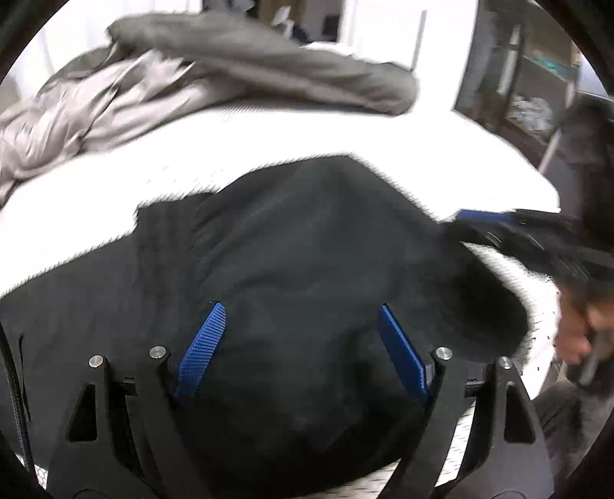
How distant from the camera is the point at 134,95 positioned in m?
0.390

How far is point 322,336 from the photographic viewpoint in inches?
5.67

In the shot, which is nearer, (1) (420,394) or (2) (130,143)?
(1) (420,394)

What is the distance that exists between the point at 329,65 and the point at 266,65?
0.146m

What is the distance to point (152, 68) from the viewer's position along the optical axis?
383 mm

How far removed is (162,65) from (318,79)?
1.347 ft

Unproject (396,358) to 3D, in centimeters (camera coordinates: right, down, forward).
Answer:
(4.2, 5.0, 8.9)

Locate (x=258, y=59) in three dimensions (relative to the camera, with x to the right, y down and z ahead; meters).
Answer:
(-0.095, -0.418, 0.403)

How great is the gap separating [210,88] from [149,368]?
2.164ft

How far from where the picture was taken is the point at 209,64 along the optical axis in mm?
411

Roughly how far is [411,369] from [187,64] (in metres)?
0.711

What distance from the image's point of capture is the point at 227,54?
1.284 ft

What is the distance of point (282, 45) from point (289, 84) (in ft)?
0.366

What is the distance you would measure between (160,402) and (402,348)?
0.091m

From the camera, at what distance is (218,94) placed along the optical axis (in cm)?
51.7

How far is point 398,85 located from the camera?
1.635 ft

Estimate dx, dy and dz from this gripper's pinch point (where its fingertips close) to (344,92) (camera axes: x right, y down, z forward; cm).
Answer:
(10.5, -39.9, 33.8)

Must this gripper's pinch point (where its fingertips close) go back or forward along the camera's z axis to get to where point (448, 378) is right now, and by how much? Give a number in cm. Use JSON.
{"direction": "back", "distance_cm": 7.4}

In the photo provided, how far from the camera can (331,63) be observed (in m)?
0.426

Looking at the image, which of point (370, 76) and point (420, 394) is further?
point (370, 76)

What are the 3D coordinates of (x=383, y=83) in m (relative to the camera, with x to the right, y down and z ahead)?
(0.212, -0.411, 0.468)

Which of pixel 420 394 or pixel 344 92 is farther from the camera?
pixel 344 92

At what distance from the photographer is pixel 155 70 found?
0.388 meters

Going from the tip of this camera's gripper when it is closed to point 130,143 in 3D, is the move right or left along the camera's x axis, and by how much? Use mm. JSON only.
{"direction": "left", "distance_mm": 404}

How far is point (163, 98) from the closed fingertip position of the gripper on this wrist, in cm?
62.5
